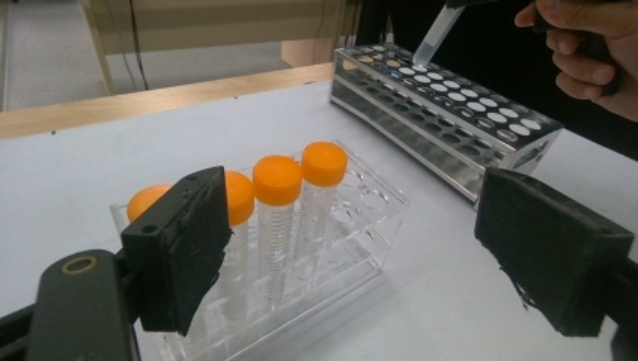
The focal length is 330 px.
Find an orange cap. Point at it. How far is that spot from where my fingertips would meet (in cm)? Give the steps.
Where the fingertips would meet: at (347, 186), depth ≈ 11.2 cm
Orange cap: at (277, 169), depth ≈ 13.6 cm
Ahead = object depth - fingertip depth = 13.6 - 11.2 = 2.4 cm
Right of the fingertips ≈ -2.7 cm
Down from the fingertips ≈ -0.7 cm
Total distance = √(ahead² + right² + down²) = √(2.4² + (-2.7)² + (-0.7)²) = 3.7 cm
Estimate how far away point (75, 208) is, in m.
0.259
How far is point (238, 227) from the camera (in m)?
0.130
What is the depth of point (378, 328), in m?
0.215
